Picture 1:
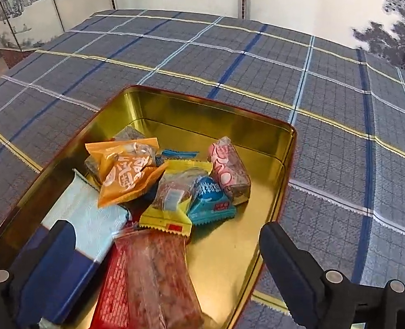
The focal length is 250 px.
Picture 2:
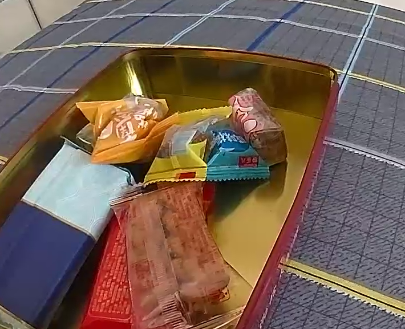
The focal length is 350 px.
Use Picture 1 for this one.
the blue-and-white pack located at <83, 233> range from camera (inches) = 6
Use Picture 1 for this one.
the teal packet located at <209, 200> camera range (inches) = 7
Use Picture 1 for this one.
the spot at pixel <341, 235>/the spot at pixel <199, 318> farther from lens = spot at pixel <341, 235>
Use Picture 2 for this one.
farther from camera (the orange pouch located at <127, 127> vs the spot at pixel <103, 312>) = orange pouch located at <127, 127>
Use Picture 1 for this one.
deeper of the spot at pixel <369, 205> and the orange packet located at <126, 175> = spot at pixel <369, 205>
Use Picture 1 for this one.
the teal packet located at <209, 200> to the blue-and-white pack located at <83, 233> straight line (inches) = 4
